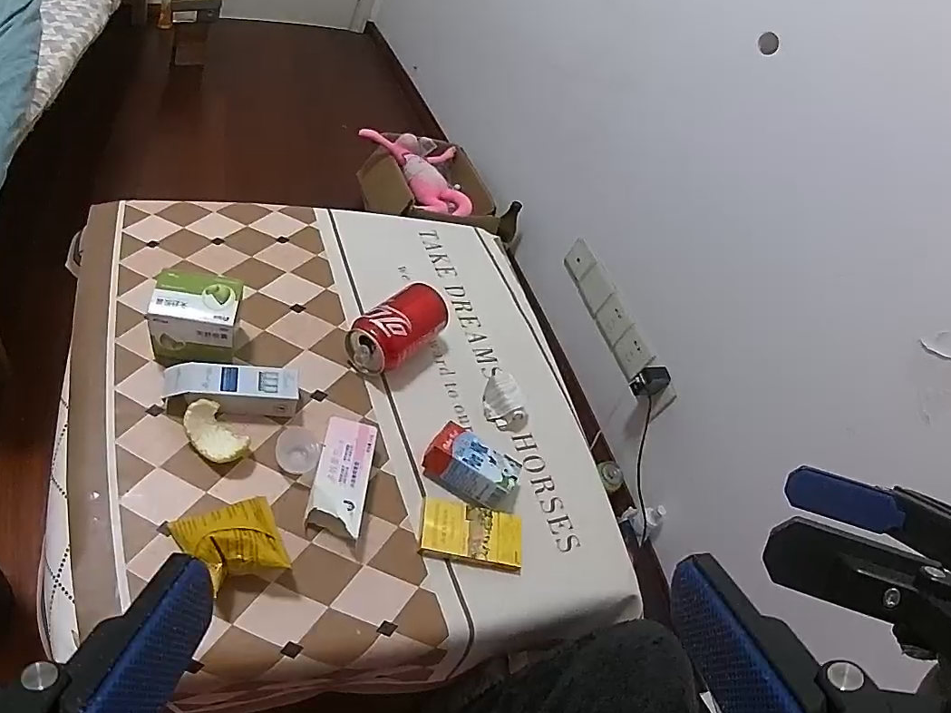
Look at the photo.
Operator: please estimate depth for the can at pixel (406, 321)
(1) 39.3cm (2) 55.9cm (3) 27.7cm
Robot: 2
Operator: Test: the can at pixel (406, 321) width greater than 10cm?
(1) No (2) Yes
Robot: 1
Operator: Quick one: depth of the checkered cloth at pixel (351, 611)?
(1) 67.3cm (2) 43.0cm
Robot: 2
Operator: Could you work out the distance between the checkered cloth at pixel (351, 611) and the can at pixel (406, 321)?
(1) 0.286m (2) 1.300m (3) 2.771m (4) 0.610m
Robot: 1
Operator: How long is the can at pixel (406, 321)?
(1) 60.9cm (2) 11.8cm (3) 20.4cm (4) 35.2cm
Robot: 2
